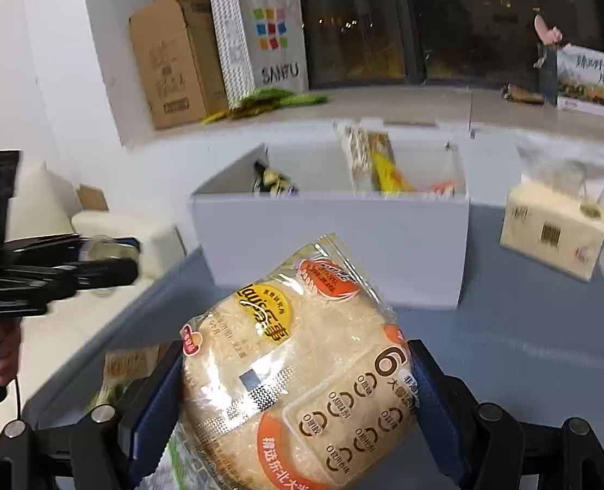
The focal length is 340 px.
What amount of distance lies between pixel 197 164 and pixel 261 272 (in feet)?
1.617

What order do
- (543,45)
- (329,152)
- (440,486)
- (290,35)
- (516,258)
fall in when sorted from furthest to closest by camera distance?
(290,35), (543,45), (329,152), (516,258), (440,486)

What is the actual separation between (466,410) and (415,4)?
1089mm

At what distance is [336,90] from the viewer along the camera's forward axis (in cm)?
98.2

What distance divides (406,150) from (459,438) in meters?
0.423

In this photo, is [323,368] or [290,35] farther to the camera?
[290,35]

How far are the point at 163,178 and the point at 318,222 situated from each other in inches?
27.18

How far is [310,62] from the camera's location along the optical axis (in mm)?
1055

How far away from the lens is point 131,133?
892 mm

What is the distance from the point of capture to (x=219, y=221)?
34.5 cm

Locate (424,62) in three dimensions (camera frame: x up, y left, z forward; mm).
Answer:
(568, -381, 875)

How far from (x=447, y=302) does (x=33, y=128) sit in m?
1.552

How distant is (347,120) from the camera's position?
53.5cm

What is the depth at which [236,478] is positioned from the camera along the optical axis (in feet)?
0.269

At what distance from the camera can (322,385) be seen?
0.091 meters

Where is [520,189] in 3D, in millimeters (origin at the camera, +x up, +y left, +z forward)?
(70, -266, 341)

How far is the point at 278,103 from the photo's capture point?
772mm

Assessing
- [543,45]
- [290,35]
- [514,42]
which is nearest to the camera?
[543,45]

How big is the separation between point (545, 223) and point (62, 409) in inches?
22.57

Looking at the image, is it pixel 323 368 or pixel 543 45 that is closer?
pixel 323 368

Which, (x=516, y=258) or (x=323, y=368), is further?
(x=516, y=258)

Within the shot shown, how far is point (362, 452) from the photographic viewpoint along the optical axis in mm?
85

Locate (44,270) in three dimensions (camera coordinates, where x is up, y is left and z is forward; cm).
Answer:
(-1.3, 14.1, 14.3)
